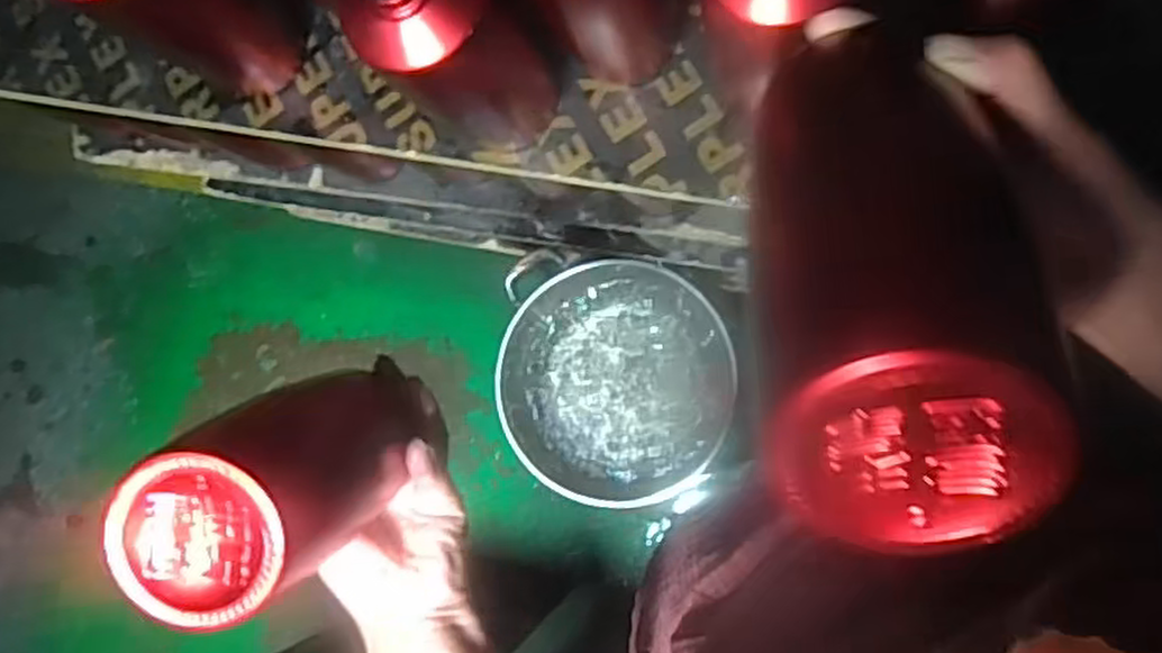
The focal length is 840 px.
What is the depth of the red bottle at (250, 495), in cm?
40.7
